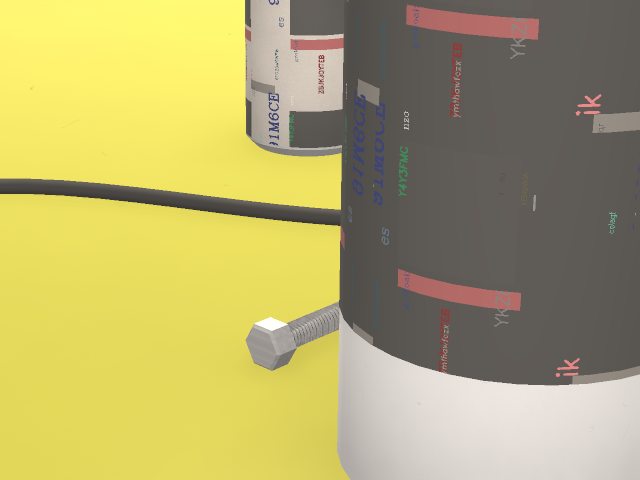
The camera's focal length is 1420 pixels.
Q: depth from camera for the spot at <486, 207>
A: about 29.6 centimetres
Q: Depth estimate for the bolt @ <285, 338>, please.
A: about 40.2 centimetres
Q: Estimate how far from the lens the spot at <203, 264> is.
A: about 48.1 centimetres
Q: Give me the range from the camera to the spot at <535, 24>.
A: about 28.0 centimetres
